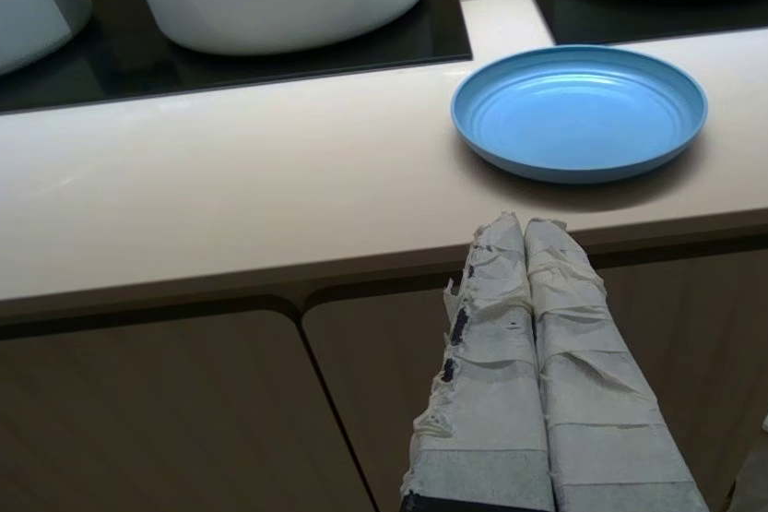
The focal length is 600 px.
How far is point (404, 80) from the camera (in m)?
0.572
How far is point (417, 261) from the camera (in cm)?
40.4
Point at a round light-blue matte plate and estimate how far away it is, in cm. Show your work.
Pixel: (576, 113)
Opposite edges: (452, 114), (706, 114)
Size in pixels = 706 - 452 = 254 px
Real size: about 19.5 cm
Depth = focal length * real size / size in pixels = 600 * 19.5 / 254 = 46.1 cm
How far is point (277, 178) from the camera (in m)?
0.471
